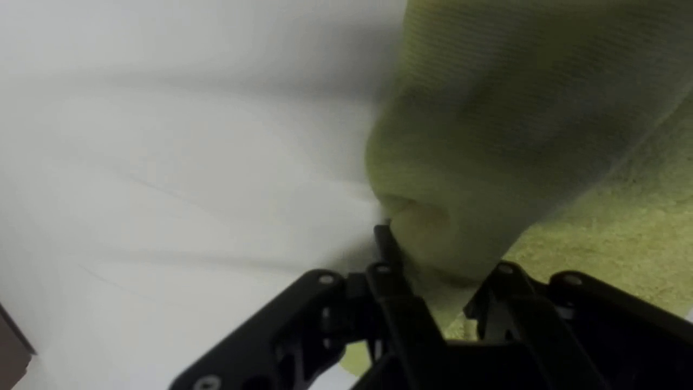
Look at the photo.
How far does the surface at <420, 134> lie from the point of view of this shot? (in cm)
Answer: 13.5 cm.
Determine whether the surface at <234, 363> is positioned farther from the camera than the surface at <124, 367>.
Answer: No.
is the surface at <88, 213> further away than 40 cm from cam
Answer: No.
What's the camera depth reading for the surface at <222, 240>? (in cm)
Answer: 20.4 cm.
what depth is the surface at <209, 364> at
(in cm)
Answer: 8.6 cm.
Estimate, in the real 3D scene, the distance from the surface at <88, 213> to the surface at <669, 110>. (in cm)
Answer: 25.2 cm.
